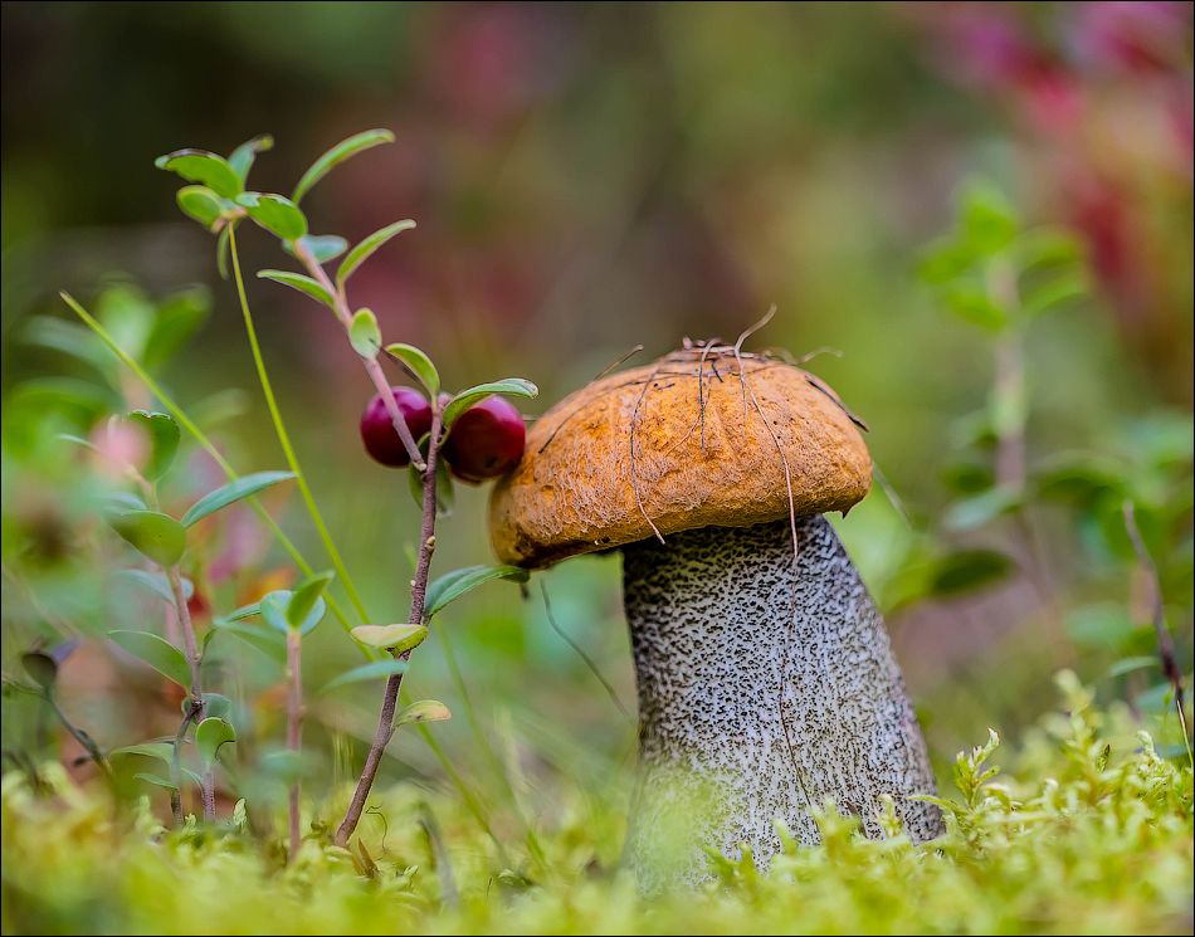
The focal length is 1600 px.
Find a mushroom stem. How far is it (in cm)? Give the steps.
Position in the image: (761, 698)
Edges: (739, 527), (779, 849)
Size in pixels = sqrt((779 - 739)**2 + (849 - 527)**2) = 324 px
Actual size ~ 3.9 cm
Depth = focal length * actual size / size in pixels = 1600 * 3.9 / 324 = 19.3 cm
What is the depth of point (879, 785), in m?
0.188
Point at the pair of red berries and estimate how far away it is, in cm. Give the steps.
Position in the image: (464, 442)
Edges: (361, 424), (523, 443)
Size in pixels = sqrt((523 - 361)**2 + (443 - 424)**2) = 163 px
Actual size ~ 1.9 cm
Depth = focal length * actual size / size in pixels = 1600 * 1.9 / 163 = 18.7 cm
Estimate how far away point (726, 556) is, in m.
0.190
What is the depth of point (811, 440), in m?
0.178
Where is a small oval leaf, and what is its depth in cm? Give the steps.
Position in the image: (233, 494)
Edges: (183, 517), (292, 472)
Size in pixels = sqrt((292 - 183)**2 + (517 - 472)**2) = 118 px
Actual size ~ 1.2 cm
Depth = focal length * actual size / size in pixels = 1600 * 1.2 / 118 = 16.3 cm
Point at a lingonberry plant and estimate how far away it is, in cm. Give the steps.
Position in the image: (386, 442)
Edges: (291, 854), (316, 160)
Size in pixels = sqrt((316 - 291)**2 + (854 - 160)**2) = 694 px
Actual size ~ 7.5 cm
Depth = focal length * actual size / size in pixels = 1600 * 7.5 / 694 = 17.3 cm
